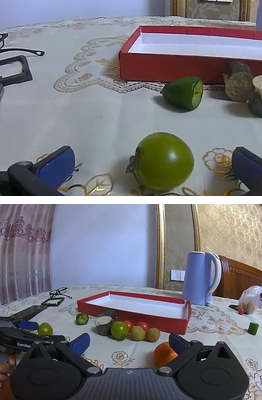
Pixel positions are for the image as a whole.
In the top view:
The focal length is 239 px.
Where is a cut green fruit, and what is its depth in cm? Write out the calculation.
Position in the image: (184, 92)
Edges: (163, 86), (202, 96)
Apparent size = √((202 − 163)² + (96 − 86)²) = 40 px
True size ≈ 3.7 cm
Depth = focal length × true size ÷ apparent size = 239 × 3.7 ÷ 40 = 22.1 cm
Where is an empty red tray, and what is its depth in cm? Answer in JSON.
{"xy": [182, 68], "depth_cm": 26.5}
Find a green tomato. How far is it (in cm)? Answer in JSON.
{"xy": [164, 165], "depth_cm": 12.1}
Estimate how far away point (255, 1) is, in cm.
108.2
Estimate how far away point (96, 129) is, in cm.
18.8
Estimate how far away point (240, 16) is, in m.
1.076
